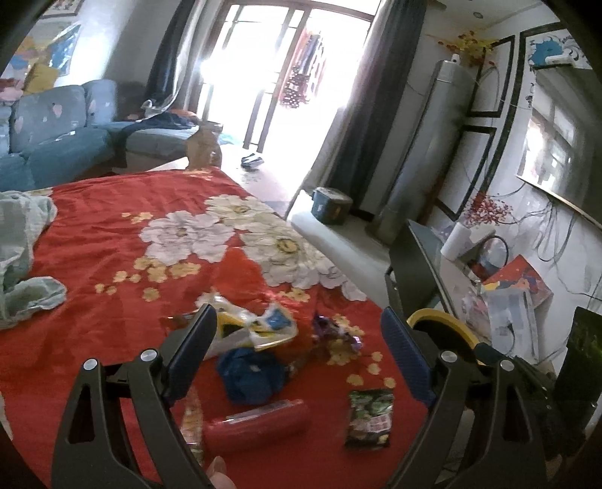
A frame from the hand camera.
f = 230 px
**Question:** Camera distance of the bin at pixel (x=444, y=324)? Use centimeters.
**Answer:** 47.4 centimeters

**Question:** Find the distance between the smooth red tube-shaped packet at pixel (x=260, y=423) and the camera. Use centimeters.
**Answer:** 14.3 centimeters

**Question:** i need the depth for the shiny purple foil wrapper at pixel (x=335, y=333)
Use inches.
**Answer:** 9.4 inches

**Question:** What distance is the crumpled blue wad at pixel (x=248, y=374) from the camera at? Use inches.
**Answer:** 7.1 inches

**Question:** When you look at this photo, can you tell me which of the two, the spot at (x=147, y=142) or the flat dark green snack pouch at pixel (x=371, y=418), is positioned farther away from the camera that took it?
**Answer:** the spot at (x=147, y=142)

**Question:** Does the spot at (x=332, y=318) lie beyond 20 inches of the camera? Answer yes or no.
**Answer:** no

